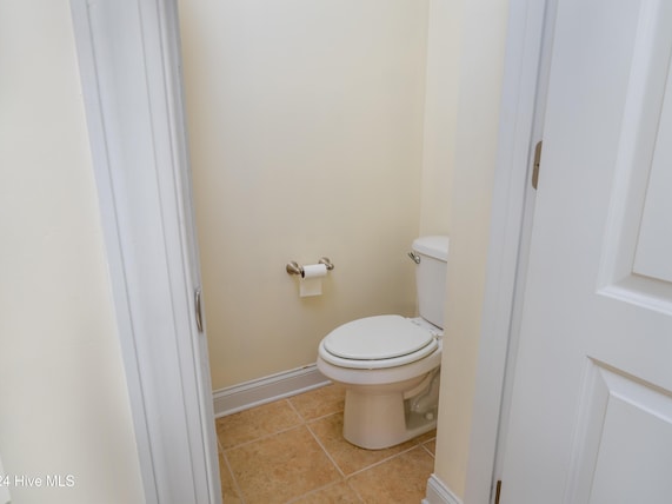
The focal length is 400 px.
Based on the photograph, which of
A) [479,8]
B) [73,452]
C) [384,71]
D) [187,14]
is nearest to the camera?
[73,452]

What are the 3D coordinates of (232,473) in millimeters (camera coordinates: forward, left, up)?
(1495, 387, -830)

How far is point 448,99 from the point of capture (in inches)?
71.7

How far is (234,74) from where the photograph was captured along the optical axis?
1.56 meters

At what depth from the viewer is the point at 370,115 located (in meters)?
1.86

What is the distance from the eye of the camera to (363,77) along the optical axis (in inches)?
71.0

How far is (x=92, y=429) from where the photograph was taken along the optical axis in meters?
0.55

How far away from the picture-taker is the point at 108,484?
575 mm

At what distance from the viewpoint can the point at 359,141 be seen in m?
1.86

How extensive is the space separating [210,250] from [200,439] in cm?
113

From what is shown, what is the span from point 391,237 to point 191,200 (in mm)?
1537

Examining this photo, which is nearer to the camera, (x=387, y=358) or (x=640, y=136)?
(x=640, y=136)

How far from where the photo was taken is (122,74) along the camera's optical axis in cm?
45

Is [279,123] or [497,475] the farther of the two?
[279,123]

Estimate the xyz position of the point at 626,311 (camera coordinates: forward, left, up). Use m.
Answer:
(0.64, -0.47, -0.10)

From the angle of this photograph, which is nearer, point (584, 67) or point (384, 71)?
point (584, 67)

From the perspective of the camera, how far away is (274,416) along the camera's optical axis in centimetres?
182

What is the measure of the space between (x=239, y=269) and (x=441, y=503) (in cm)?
114

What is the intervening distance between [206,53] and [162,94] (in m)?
1.20

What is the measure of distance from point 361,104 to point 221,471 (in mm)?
1641

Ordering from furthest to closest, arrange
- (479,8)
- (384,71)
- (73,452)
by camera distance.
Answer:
1. (384,71)
2. (479,8)
3. (73,452)

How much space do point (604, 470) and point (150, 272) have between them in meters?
0.83

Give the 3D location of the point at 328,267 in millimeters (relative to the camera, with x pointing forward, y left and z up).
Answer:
(1860, 32, -74)
